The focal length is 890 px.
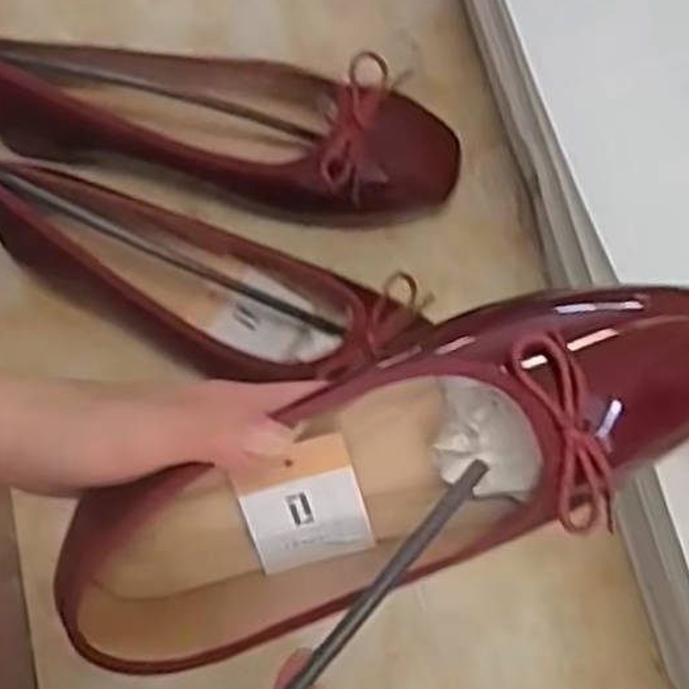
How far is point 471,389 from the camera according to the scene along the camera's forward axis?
1.038 feet

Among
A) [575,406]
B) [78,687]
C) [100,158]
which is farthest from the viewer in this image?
[100,158]

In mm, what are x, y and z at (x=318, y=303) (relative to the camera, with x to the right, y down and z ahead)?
(-13, -20, 422)

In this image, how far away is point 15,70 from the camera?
409 millimetres

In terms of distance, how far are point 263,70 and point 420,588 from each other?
0.876 ft

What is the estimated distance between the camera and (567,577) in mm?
429

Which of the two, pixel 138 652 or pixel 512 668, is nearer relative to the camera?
pixel 138 652

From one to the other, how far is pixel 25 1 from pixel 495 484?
1.209 ft

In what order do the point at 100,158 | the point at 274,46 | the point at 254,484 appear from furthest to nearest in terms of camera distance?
the point at 274,46 > the point at 100,158 > the point at 254,484

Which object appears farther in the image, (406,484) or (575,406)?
(406,484)

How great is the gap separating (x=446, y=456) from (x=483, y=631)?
14.5 centimetres

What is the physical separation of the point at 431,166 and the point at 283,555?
0.217 metres

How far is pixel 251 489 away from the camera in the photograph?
322mm

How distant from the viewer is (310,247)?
18.15 inches

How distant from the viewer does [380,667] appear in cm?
41.3

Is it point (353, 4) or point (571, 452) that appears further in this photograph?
point (353, 4)

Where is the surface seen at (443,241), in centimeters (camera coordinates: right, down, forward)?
(5.0, -5.3, 46.5)

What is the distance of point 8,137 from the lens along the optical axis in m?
0.445

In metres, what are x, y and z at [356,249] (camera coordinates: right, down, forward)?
(0.006, -0.049, 0.464)

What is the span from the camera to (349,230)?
463mm

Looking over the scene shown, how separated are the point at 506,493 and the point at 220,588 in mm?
113

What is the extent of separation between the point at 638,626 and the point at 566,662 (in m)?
0.037

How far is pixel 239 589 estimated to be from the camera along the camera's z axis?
33.3 centimetres
